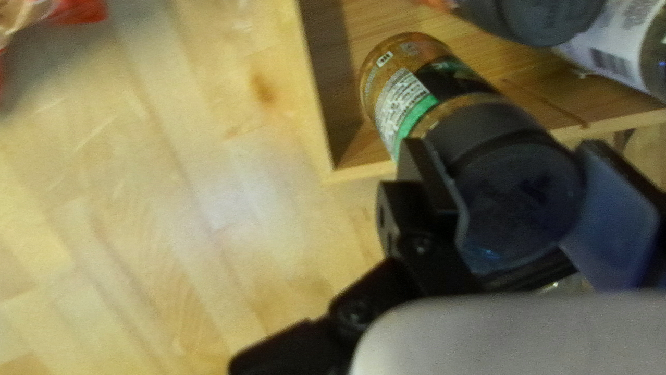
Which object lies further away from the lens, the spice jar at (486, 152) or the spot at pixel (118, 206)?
The spot at pixel (118, 206) is the farther one.

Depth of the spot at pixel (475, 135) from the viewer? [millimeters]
It's about 155 mm away.

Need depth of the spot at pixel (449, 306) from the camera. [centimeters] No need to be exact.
Somewhere near 10 cm.

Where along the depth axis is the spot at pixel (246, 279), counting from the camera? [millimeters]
Approximately 368 mm.

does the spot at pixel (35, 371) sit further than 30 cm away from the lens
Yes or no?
Yes

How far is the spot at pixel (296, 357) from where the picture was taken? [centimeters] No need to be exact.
It's about 10 cm away.

